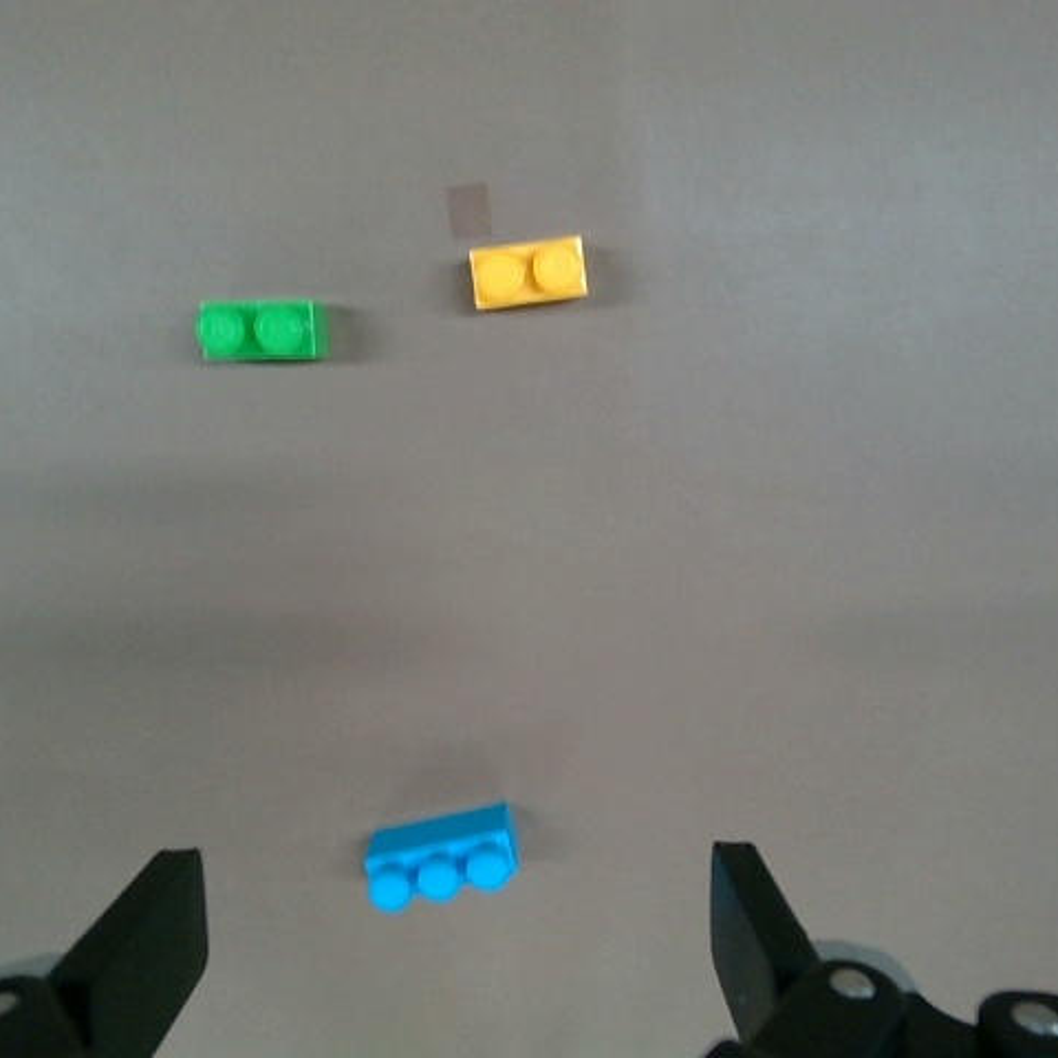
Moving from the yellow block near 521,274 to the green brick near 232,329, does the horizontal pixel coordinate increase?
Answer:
no
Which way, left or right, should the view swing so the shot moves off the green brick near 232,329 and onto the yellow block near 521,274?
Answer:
right
